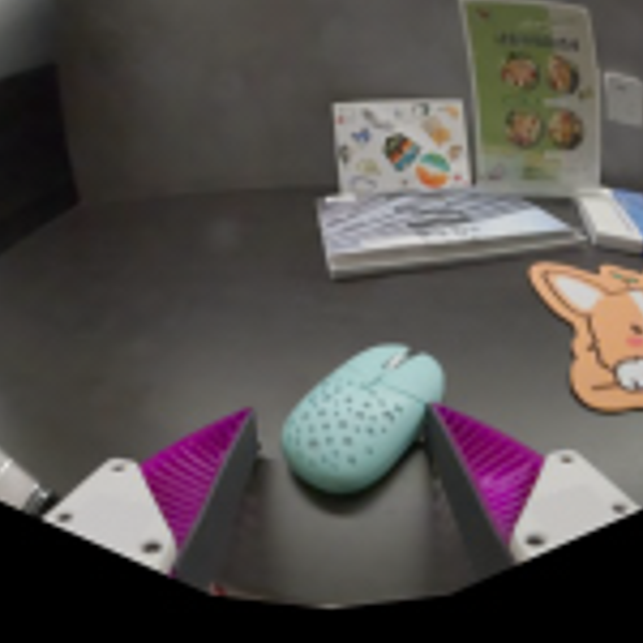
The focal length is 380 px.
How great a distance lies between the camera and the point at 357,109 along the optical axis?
506mm

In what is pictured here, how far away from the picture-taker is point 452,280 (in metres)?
0.33

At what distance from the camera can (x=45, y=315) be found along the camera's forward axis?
13.60 inches

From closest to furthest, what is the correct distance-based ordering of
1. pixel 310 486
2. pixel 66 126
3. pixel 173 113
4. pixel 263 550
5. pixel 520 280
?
pixel 263 550
pixel 310 486
pixel 520 280
pixel 173 113
pixel 66 126

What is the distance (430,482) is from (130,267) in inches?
16.30

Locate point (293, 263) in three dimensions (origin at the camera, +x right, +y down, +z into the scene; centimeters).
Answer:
(-2.9, -6.0, 39.1)

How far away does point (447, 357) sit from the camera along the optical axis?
0.25 meters

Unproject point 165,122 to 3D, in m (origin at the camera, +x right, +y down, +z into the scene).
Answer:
(-0.316, -0.383, 0.619)

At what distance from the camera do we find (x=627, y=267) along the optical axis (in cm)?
30.7

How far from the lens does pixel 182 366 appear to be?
0.27 meters

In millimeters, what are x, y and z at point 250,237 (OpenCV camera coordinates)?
(-90, -104, 461)

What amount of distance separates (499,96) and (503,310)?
350 mm

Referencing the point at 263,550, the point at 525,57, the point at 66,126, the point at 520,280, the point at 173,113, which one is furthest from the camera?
the point at 66,126

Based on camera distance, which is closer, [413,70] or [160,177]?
[413,70]

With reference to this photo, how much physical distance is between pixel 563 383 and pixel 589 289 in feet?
0.45

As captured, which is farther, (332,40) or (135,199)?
(135,199)

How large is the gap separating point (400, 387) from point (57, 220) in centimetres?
88.9

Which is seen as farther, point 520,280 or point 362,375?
point 520,280

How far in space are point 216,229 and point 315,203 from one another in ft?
0.52

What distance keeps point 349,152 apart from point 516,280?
339 mm

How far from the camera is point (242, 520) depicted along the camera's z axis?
6.43 inches

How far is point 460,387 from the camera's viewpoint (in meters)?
0.22

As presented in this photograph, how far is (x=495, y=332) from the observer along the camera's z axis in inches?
10.36
